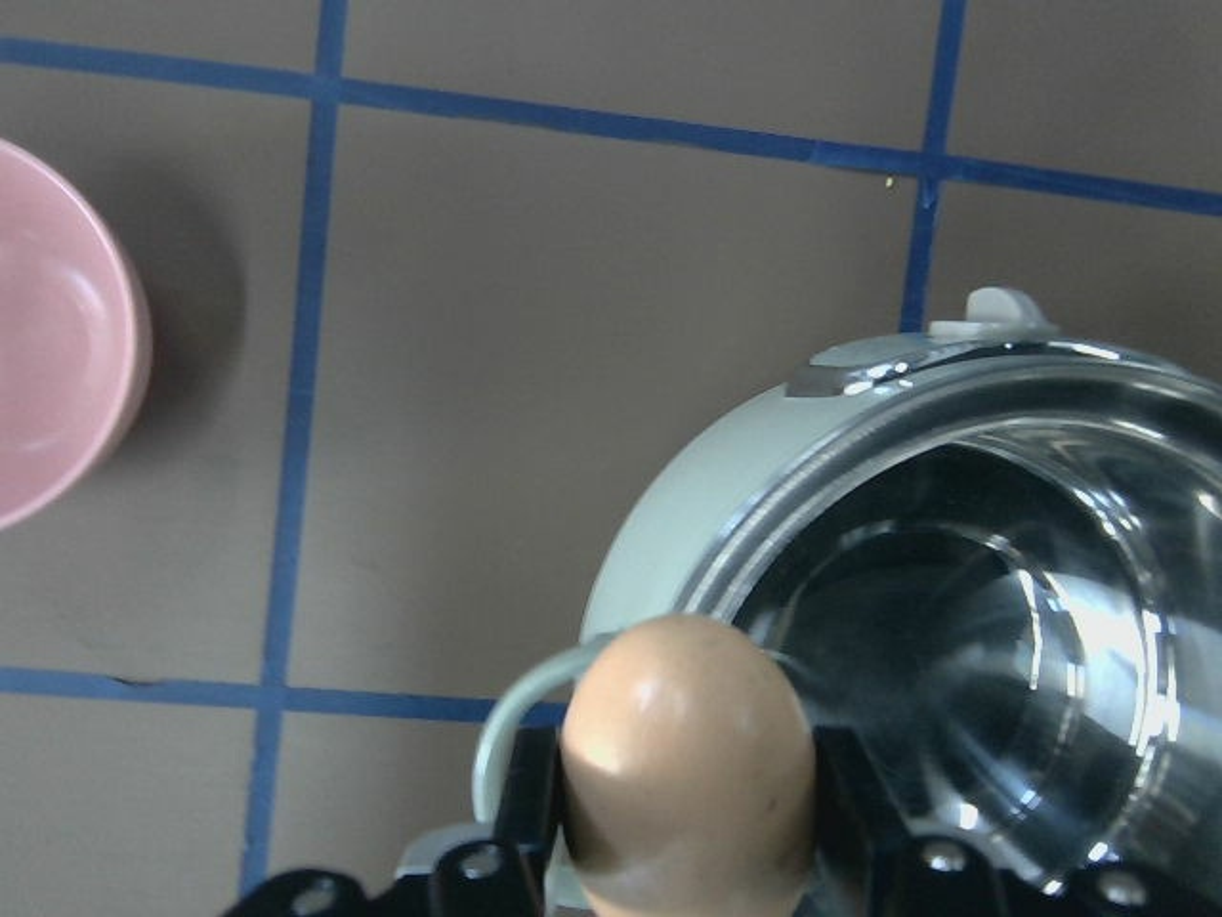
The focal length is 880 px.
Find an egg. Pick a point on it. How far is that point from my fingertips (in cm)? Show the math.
Where the fingertips would meet: at (684, 778), depth ≈ 16.0 cm
Egg: at (684, 734), depth ≈ 13.8 cm
Forward = object depth − fingertip depth = 13.8 − 16.0 = -2.2 cm
Right of the fingertips ≈ -0.2 cm
Down from the fingertips ≈ -1.5 cm
Total distance = √(forward² + right² + down²) = √((-2.2)² + (-0.2)² + (-1.5)²) = 2.7 cm
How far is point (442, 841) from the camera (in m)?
0.120
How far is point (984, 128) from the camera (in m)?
0.361
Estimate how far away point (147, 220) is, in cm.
33.1
